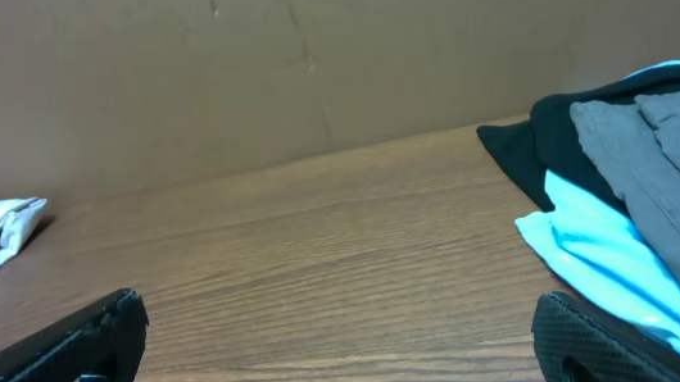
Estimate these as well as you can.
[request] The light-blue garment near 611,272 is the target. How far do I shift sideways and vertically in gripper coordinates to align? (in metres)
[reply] It's 0.194 m right and 0.124 m down in the gripper's frame.
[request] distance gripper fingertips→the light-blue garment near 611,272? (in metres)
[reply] Something like 0.284 m.
